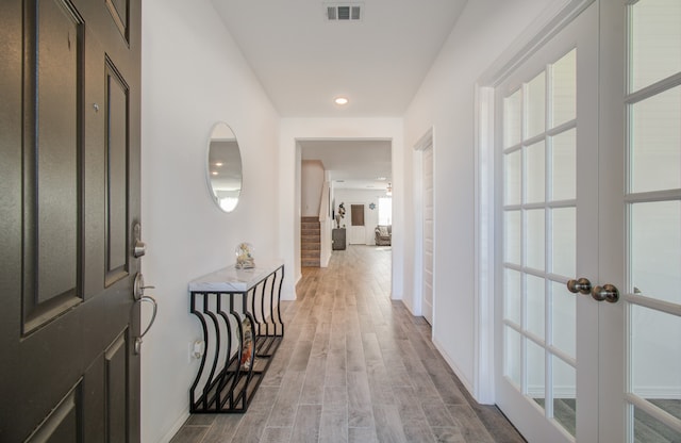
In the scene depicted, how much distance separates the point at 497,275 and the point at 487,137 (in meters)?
0.81

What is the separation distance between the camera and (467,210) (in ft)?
6.39

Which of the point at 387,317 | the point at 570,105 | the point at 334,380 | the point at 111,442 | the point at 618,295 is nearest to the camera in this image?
the point at 111,442

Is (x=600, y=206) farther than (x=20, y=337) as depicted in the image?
Yes

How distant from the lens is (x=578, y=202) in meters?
1.15

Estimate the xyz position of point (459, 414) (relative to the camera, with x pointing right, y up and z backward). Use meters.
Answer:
(0.68, -1.10, -1.70)

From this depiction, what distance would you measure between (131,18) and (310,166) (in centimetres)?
686

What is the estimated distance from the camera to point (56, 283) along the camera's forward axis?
53 centimetres

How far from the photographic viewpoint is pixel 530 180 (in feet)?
4.80

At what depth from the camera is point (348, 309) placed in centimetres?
374

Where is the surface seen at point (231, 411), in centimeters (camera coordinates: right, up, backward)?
(-63, -109, -171)

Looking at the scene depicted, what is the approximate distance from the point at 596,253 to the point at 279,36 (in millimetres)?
2444

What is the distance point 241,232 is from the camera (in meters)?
2.54

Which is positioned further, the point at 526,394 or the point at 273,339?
the point at 273,339

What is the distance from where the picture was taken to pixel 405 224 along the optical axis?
3.89 meters

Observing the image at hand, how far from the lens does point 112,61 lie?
2.51 ft

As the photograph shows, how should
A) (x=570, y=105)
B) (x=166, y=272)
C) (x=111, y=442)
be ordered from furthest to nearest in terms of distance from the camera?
(x=166, y=272) → (x=570, y=105) → (x=111, y=442)

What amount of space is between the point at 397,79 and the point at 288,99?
51.1 inches

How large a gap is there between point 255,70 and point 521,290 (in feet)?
9.36

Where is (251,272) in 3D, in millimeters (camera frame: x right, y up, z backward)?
(-612, -348, -2059)

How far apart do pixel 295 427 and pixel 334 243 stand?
9979 millimetres

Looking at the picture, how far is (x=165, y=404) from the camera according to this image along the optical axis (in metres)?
1.47

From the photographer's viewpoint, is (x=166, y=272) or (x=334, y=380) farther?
(x=334, y=380)
